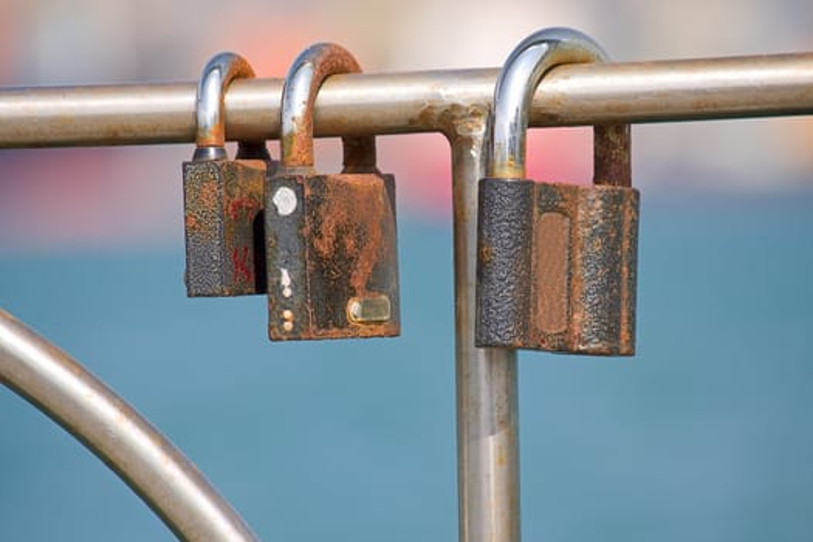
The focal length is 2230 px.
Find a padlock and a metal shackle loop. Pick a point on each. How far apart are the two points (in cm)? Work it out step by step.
Padlock: pixel (556, 226), depth ≈ 79.1 cm
Metal shackle loop: pixel (524, 92), depth ≈ 79.4 cm
Gap in the image plane ≈ 4.9 cm
Depth gap = 79.4 - 79.1 = 0.3 cm
Straight-line distance = sqrt(gap in the image plane^2 + depth gap^2) = sqrt(4.9^2 + 0.3^2) = 4.9 cm
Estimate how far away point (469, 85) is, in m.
0.81
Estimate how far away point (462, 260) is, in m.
0.81
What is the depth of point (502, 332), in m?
0.78
